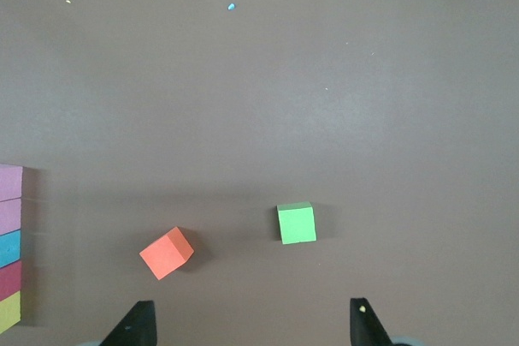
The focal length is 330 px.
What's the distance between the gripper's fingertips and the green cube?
40.2 centimeters
